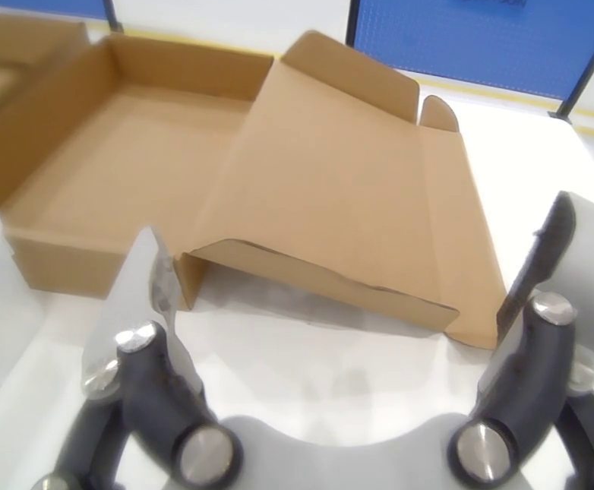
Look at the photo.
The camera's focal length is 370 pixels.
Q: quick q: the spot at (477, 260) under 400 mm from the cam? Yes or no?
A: yes
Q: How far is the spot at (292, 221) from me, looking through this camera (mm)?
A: 299 mm
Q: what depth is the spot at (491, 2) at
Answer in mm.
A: 1802 mm
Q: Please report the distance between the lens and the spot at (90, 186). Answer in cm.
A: 38.0 cm
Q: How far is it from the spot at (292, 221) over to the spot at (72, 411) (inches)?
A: 7.4 in
